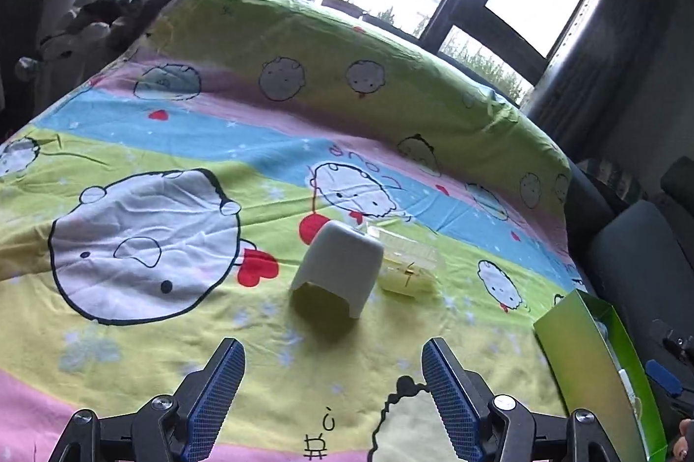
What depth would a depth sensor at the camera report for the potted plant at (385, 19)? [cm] approx. 93.9 cm
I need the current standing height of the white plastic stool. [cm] approx. 4.9 cm
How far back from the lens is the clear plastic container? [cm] approx. 24.7 cm
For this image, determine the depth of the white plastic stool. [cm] approx. 19.7 cm
